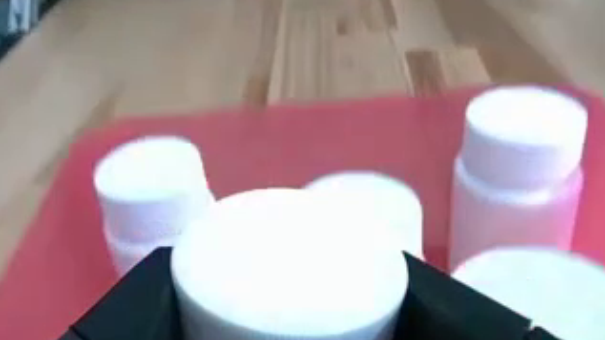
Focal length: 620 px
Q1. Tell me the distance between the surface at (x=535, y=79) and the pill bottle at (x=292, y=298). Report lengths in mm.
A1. 356mm

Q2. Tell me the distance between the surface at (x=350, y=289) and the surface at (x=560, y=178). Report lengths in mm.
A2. 133mm

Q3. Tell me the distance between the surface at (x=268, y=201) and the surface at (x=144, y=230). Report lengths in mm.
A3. 106mm

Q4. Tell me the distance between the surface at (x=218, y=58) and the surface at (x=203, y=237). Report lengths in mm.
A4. 412mm

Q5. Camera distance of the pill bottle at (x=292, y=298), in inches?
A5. That's 3in.

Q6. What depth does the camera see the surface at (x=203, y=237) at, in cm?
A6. Estimated at 10cm.

